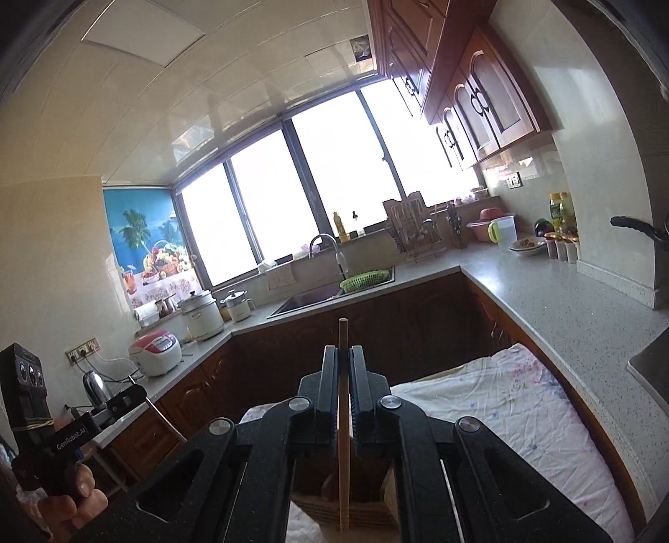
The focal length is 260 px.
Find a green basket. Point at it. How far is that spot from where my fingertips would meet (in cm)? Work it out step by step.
Where the fingertips would meet: pixel (341, 357), depth ≈ 12.9 cm
Green basket: pixel (368, 280), depth ≈ 143.8 cm
Forward = object depth - fingertip depth = 143.8 - 12.9 = 130.9 cm
Right of the fingertips ≈ 15.9 cm
Down from the fingertips ≈ -7.1 cm
Distance = √(forward² + right² + down²) = √(130.9² + 15.9² + (-7.1)²) = 132.1 cm
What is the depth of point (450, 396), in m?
0.461
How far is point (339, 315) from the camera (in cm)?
139.8
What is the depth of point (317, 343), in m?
1.470
